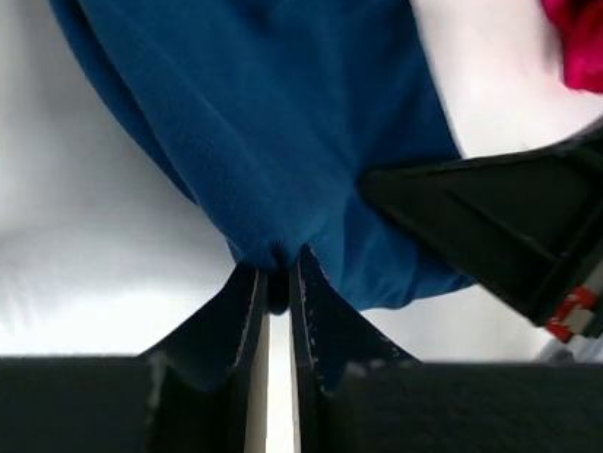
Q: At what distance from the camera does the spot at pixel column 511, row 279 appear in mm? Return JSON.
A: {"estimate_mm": 223}
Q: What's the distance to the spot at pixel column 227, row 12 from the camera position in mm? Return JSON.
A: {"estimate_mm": 187}
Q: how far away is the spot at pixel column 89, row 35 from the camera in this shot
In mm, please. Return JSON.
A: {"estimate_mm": 156}
